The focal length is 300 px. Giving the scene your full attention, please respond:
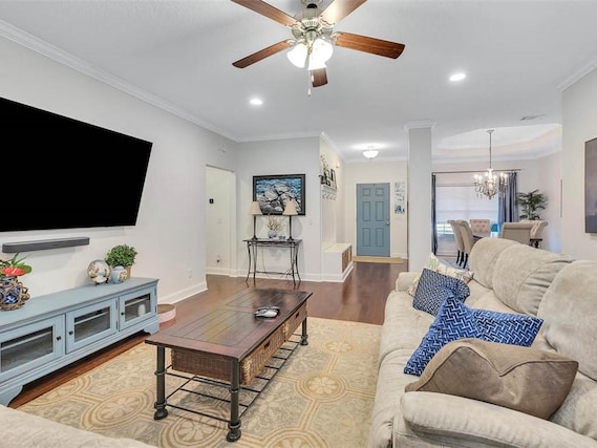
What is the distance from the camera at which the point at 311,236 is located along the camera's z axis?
5.48 m

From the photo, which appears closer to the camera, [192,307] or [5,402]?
[5,402]

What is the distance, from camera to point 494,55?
274 cm

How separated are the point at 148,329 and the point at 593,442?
330cm

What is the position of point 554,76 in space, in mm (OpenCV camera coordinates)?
(2699, -1558, 3157)

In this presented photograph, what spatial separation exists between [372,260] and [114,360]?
20.4ft

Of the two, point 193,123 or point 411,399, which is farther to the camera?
point 193,123

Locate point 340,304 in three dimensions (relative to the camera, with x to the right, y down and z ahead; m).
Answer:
(0.56, 1.08, 4.05)

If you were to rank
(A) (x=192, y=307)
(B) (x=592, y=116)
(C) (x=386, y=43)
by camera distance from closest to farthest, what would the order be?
(C) (x=386, y=43) → (B) (x=592, y=116) → (A) (x=192, y=307)

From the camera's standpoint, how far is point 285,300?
2594 mm

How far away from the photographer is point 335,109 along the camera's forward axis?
4.18 metres

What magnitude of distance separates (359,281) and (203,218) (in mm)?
2905

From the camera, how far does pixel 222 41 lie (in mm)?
2538

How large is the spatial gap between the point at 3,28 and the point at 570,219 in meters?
5.51

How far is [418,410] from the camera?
36.8 inches

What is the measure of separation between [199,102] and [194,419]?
3483 mm

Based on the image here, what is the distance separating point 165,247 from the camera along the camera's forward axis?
4.00 m

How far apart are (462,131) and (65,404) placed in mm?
6097

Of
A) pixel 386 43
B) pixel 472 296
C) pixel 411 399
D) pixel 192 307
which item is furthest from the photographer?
pixel 192 307

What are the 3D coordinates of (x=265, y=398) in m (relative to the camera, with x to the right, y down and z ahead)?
(-0.21, 1.15, 2.01)

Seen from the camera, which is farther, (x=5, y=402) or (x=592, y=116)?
(x=592, y=116)

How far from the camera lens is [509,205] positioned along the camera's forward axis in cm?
758

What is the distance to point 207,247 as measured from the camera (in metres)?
6.31
